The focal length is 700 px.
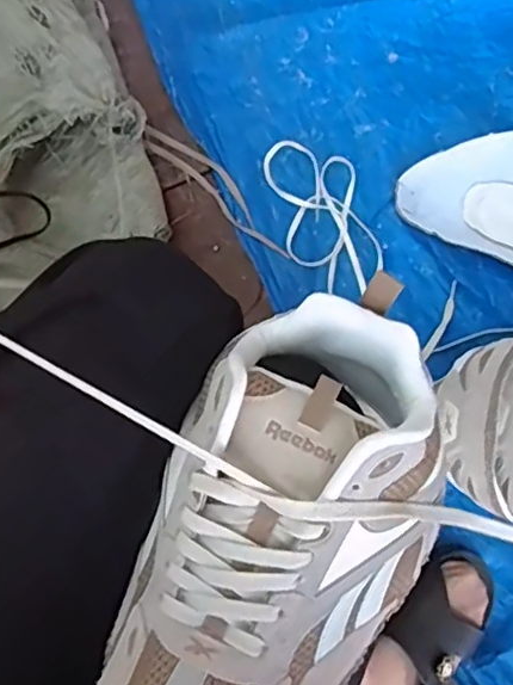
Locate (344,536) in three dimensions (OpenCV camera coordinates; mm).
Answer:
(40, 87, 312)

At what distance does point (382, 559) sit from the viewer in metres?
0.327

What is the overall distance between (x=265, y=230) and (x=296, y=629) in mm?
507

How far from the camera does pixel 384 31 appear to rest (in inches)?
31.20

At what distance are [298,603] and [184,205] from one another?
1.757ft

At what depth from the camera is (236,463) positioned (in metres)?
0.311

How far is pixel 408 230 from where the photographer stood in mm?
745

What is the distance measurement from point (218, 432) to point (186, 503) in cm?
3.6

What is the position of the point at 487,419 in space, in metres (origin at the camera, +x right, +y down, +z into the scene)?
(0.198, 0.066, 0.586)

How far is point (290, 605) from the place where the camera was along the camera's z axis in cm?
31.0

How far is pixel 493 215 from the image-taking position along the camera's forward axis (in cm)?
74.0

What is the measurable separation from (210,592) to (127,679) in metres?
0.058

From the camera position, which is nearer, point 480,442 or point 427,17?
point 480,442

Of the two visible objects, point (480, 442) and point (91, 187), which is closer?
point (480, 442)

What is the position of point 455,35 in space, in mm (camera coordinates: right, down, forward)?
(233, -360, 798)

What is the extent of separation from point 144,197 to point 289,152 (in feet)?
0.545

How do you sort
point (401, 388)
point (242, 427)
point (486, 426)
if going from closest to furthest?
point (242, 427)
point (401, 388)
point (486, 426)

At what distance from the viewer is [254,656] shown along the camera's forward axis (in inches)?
12.00

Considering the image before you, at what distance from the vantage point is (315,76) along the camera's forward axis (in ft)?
2.571

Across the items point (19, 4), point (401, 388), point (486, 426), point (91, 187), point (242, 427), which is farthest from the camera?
point (91, 187)

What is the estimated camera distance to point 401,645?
60.8cm

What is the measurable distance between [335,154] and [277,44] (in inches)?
5.53

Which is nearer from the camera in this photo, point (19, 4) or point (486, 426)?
point (486, 426)
